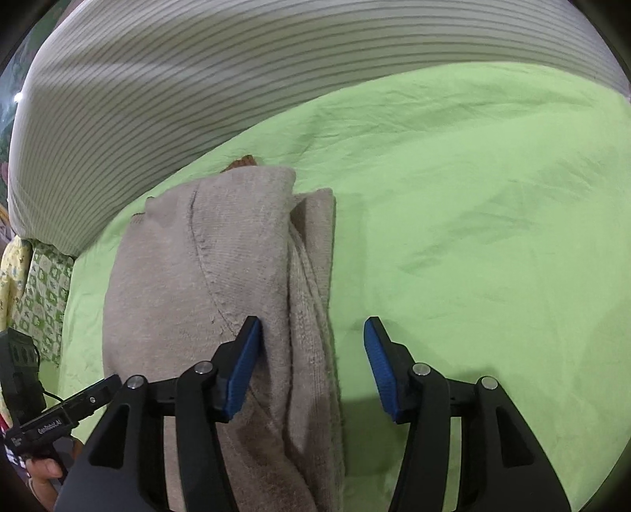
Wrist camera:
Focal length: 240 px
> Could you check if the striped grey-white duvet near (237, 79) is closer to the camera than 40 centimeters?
Yep
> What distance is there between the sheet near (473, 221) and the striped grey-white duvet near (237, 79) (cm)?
24.3 centimeters
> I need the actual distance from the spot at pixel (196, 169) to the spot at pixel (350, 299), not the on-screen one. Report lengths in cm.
22.0 centimeters
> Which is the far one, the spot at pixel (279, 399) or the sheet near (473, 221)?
The sheet near (473, 221)
